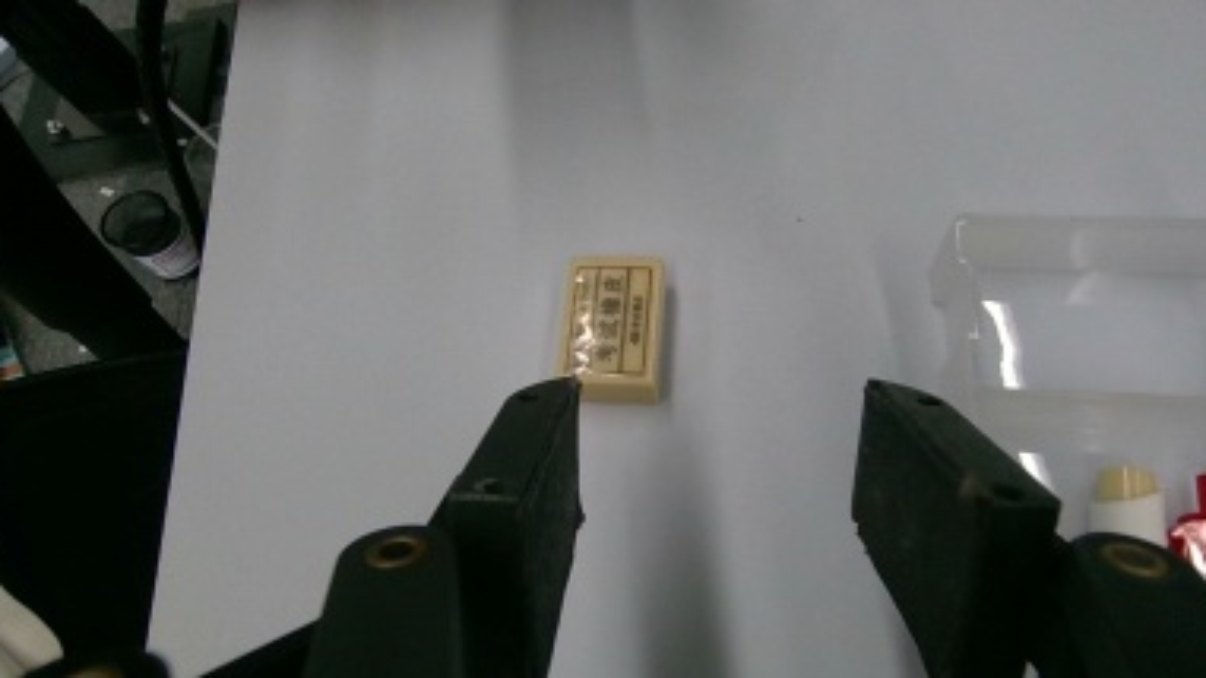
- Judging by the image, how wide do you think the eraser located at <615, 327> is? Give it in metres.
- 0.023 metres
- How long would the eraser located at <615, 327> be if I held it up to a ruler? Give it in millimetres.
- 34 millimetres
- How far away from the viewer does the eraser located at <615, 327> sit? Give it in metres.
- 0.157 metres
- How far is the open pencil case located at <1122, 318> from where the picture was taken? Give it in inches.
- 6.4 inches
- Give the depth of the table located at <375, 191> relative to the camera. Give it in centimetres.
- 19.3 centimetres
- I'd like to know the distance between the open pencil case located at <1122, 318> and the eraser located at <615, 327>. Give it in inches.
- 4.8 inches
